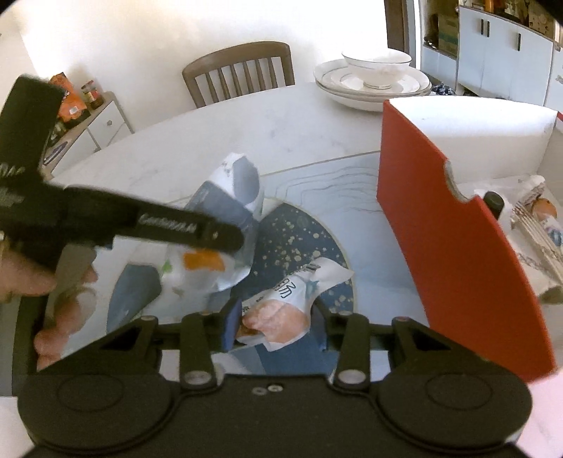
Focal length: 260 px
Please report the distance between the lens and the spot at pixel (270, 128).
36.7 cm
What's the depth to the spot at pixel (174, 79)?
92.1 cm
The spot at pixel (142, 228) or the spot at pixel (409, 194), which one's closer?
The spot at pixel (142, 228)
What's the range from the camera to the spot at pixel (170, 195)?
31.9 cm
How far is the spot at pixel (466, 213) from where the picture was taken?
10.0 cm
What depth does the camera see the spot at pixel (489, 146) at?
19.3 cm
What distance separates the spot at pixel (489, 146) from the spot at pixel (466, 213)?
18.6 cm
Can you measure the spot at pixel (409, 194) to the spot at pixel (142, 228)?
16.3 cm
